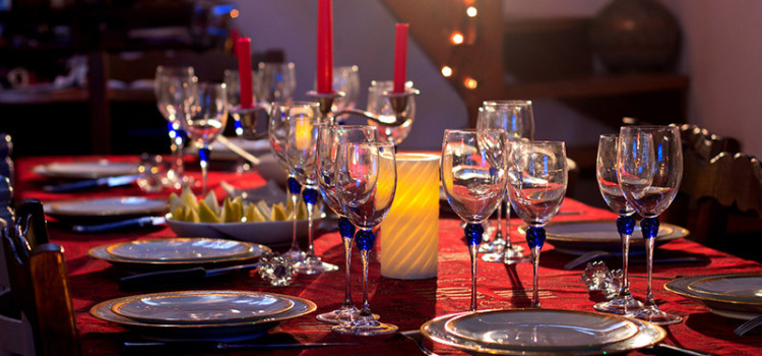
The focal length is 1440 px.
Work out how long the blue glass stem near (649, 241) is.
0.11 m.

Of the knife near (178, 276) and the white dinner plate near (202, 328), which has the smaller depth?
The white dinner plate.

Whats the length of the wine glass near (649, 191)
0.24 m.

